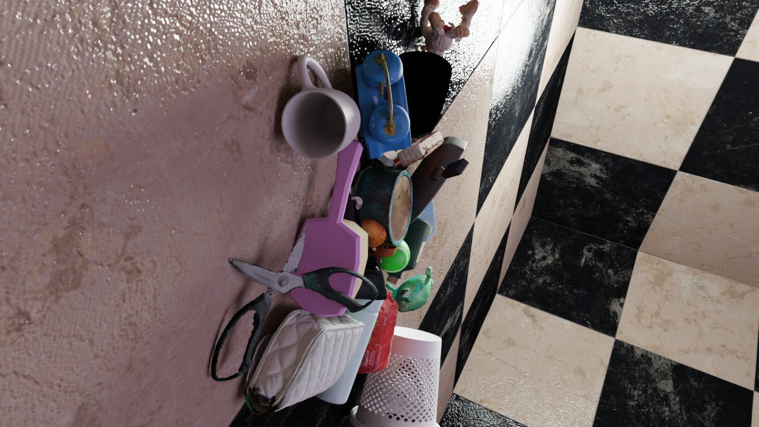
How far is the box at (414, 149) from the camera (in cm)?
83.7
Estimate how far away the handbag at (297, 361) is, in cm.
76.0
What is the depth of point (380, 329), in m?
0.963
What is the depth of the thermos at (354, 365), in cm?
90.6
